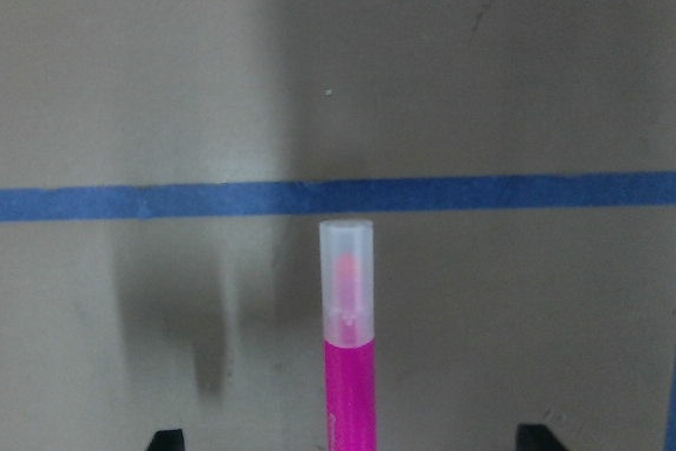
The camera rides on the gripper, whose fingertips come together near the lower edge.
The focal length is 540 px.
1. how far is the pen at (347, 405) in front of gripper along the direction its pointing
Give it in mm.
About 7 mm
2. Is the gripper lined up with the pen at (347, 405) to within 20 mm?
Yes
